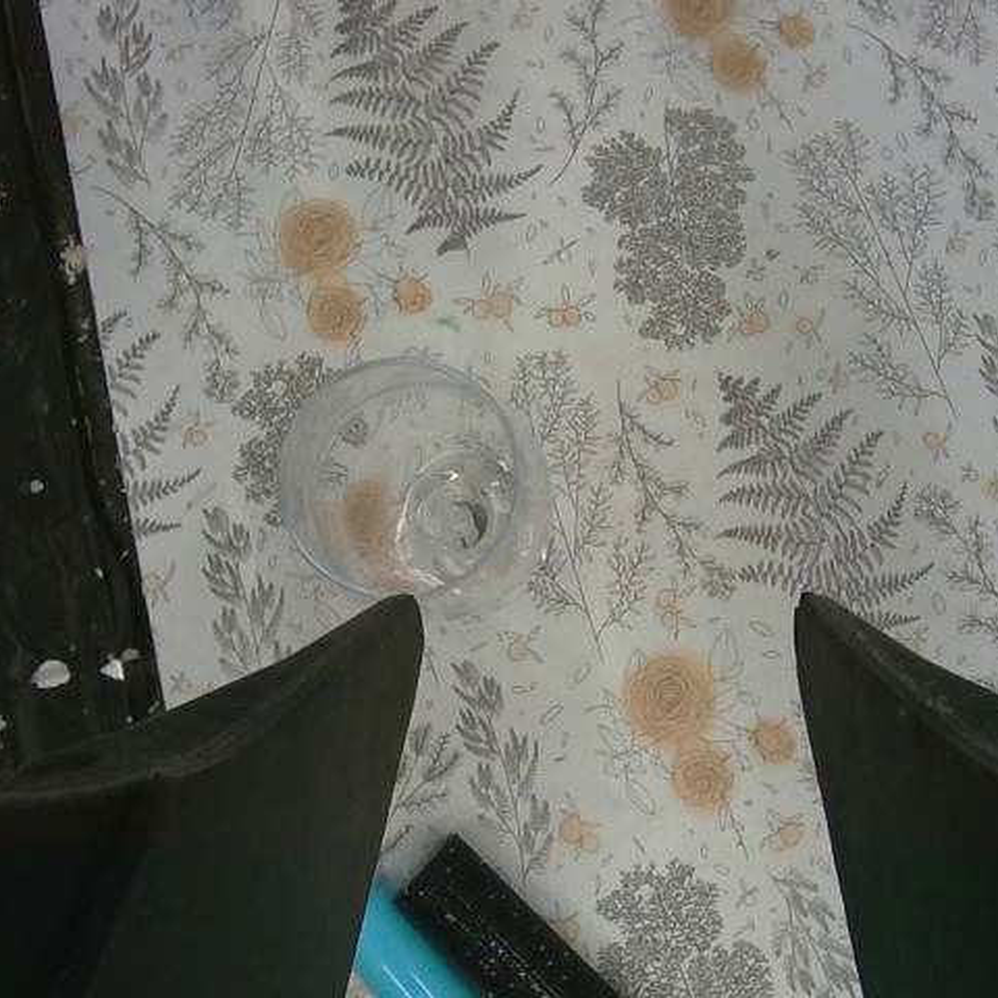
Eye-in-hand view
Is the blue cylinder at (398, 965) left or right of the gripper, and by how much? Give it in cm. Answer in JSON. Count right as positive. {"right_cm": -9.2}
